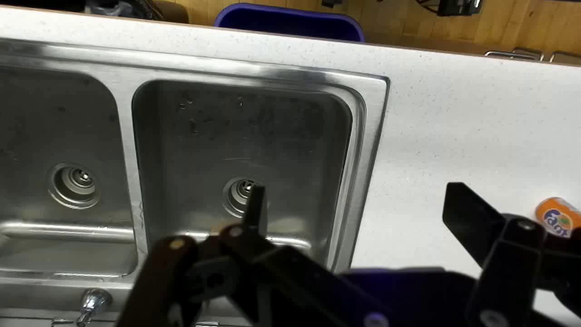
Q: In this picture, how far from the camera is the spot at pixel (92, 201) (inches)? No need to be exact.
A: 30
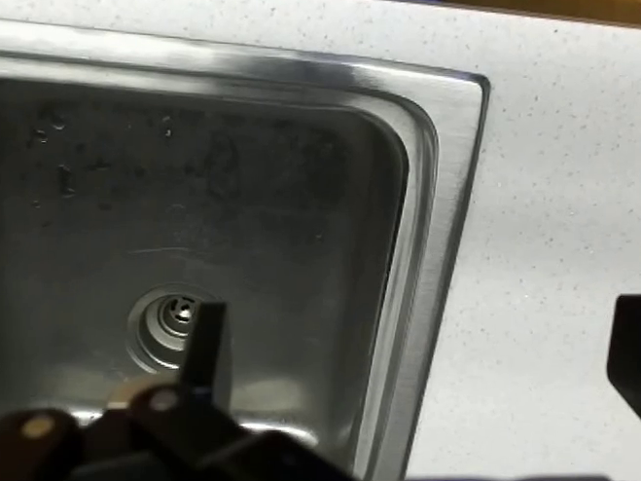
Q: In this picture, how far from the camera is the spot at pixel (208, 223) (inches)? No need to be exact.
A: 27
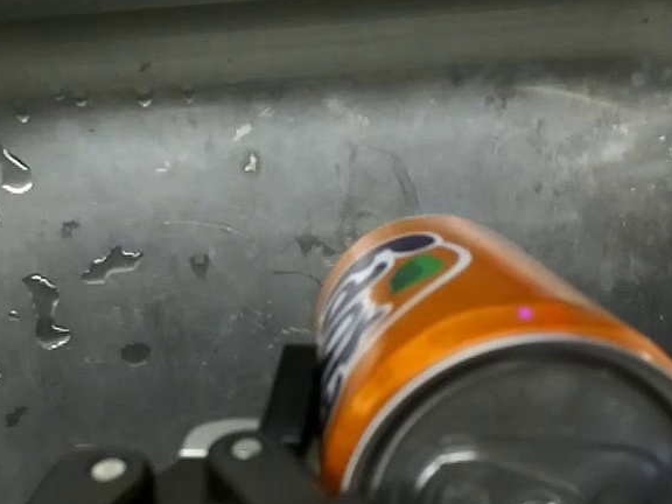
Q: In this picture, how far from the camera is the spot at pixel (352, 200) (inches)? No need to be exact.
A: 14
